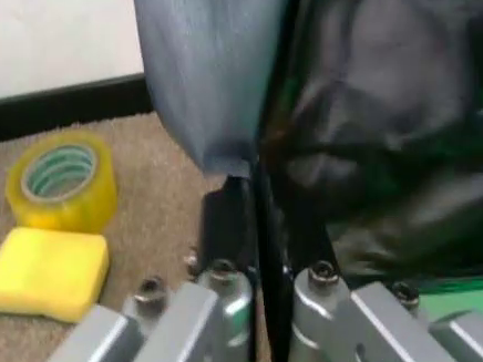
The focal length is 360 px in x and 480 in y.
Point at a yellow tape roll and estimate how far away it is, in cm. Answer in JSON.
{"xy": [64, 173], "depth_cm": 46.7}
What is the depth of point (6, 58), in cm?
48.5
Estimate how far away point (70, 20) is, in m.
0.48
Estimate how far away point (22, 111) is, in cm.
52.2
